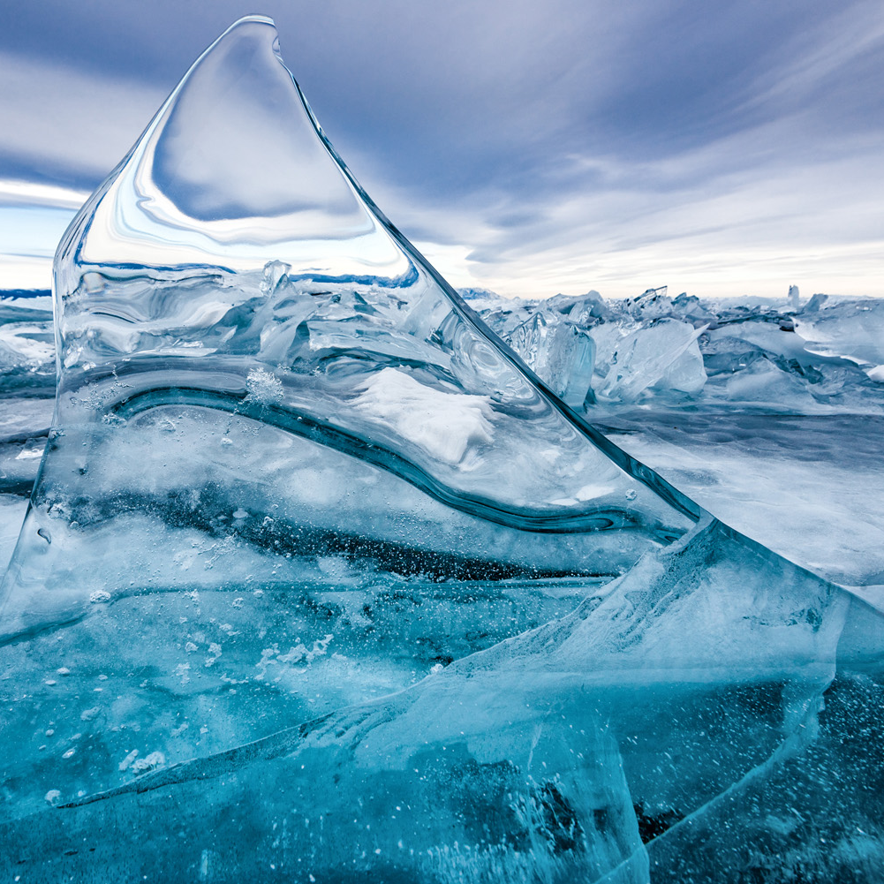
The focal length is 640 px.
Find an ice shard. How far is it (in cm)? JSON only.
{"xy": [290, 384], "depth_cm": 61.3}
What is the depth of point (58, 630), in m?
0.503
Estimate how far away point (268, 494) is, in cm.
60.2
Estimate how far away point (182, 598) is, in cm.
52.9
